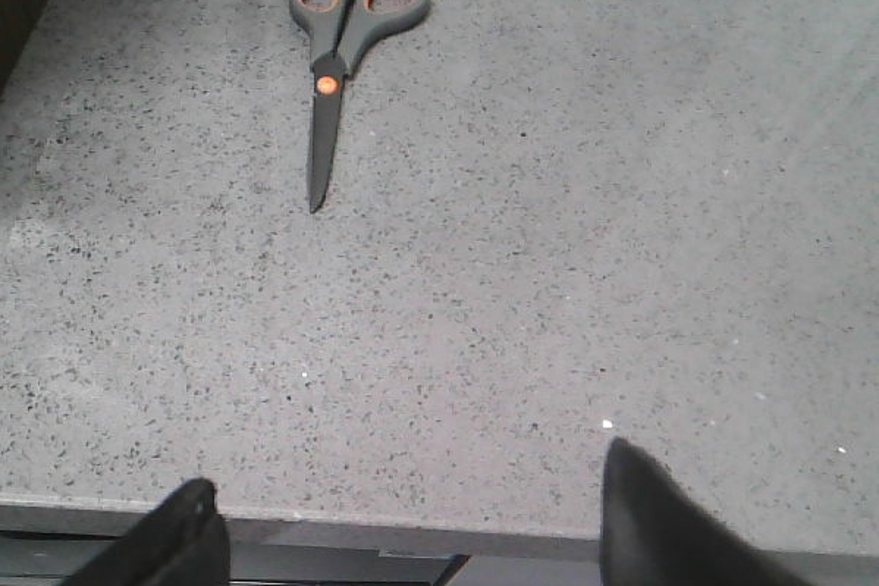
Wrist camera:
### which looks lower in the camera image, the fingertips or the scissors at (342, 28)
the fingertips

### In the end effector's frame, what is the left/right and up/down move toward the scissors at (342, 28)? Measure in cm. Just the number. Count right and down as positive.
(-4.1, -8.5)

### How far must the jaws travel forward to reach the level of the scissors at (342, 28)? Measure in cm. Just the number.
34.5

